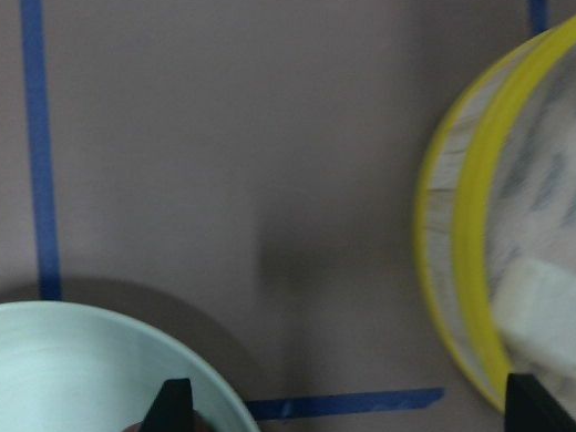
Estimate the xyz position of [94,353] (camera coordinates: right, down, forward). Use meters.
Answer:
(-0.089, 0.063, 0.240)

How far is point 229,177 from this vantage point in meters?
0.25

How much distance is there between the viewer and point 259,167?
0.25 meters

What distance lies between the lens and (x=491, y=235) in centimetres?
23.0

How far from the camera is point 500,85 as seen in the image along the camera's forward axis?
0.20 m

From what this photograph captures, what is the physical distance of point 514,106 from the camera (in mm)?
187

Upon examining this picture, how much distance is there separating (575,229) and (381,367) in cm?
11.2

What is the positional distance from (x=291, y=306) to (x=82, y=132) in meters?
0.13

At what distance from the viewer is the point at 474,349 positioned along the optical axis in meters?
0.20

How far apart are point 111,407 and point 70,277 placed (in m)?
0.06

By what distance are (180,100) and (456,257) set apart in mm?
144

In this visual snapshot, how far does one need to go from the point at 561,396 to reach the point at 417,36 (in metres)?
0.18

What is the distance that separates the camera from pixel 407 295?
25.3 cm

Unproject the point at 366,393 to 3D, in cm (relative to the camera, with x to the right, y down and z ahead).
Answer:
(3.9, 8.8, 25.5)

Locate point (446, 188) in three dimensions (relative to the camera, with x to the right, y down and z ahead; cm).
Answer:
(6.7, -1.1, 21.3)

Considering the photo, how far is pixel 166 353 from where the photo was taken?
0.23 metres

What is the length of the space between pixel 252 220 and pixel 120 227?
0.204 feet

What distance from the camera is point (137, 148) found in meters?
0.24
